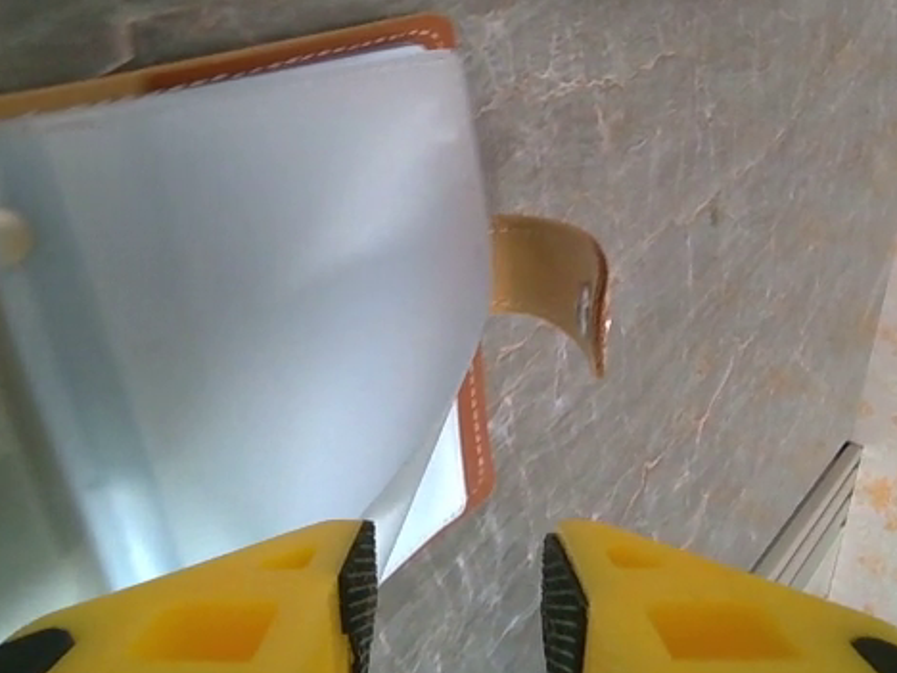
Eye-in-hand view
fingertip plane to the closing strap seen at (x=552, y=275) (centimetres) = 6.4
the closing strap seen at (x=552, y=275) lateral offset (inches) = 0.7 to the right
